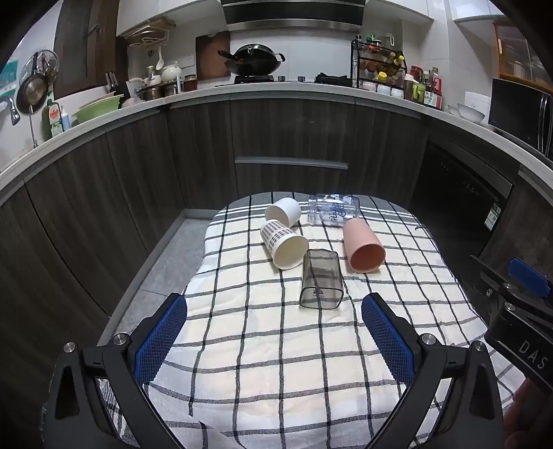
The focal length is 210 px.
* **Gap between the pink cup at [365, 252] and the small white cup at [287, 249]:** 2.8 in
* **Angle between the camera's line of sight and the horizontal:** 36 deg
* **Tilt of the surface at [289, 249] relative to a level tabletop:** 83 deg
